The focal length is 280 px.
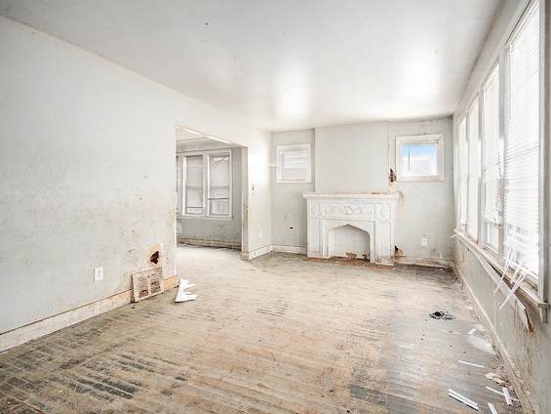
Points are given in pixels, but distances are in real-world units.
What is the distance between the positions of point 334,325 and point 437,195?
11.8ft

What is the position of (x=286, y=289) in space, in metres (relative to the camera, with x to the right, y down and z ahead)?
(0.15, 1.12, 3.82)

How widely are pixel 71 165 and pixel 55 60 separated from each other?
95cm

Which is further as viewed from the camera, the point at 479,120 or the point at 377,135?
the point at 377,135

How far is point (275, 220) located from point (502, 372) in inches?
193

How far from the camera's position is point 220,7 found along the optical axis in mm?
2149

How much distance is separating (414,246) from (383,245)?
0.63 m

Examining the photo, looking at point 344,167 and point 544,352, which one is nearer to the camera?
point 544,352

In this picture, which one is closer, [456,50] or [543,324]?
[543,324]

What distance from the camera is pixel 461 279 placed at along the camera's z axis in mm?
3844

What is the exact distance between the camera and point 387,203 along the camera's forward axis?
5111 millimetres

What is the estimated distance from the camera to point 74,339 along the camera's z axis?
2534 mm

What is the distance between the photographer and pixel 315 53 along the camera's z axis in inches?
111

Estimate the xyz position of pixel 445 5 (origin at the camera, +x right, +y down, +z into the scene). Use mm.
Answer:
(1265, -1499, 2041)

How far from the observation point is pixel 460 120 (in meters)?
3.99

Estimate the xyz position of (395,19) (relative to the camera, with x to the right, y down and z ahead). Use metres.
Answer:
(0.97, -1.51, 2.22)

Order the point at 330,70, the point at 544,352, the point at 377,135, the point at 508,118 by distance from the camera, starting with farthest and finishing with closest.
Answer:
the point at 377,135 → the point at 330,70 → the point at 508,118 → the point at 544,352

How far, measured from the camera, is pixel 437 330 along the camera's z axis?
2.56 meters

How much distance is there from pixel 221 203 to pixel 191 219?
1003 millimetres

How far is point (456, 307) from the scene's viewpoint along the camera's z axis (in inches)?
122

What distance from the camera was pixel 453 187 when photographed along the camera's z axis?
4.80 metres

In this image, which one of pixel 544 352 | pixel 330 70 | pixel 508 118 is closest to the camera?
pixel 544 352

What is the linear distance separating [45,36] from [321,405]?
3.64 m
